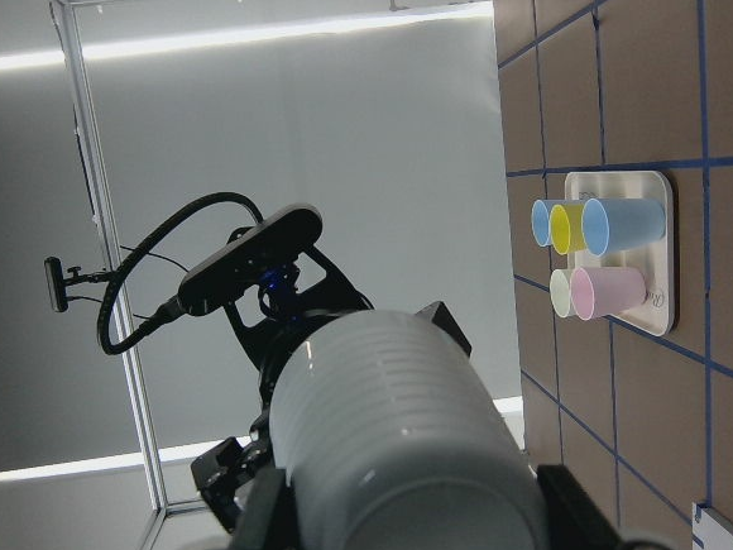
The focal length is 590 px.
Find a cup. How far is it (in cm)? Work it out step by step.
Position in the image: (617, 225)
Edges: (623, 199), (623, 249)
Apparent span = 249 - 199 = 50 px
Real span ≈ 6.5 cm
Distance = focal length · real span / apparent span = 590 · 6.5 / 50 = 76.7 cm
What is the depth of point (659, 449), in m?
0.84
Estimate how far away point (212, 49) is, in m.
2.19
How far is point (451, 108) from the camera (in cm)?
227.0
